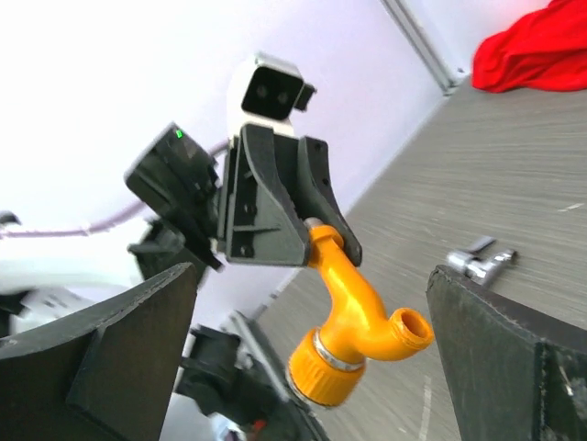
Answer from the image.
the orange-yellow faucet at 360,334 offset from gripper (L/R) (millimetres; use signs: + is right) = 23
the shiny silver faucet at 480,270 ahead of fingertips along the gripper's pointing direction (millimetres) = 162
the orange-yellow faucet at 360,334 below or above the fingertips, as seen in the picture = below
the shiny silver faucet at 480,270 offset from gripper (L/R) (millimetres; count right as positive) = 185
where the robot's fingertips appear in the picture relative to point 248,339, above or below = above
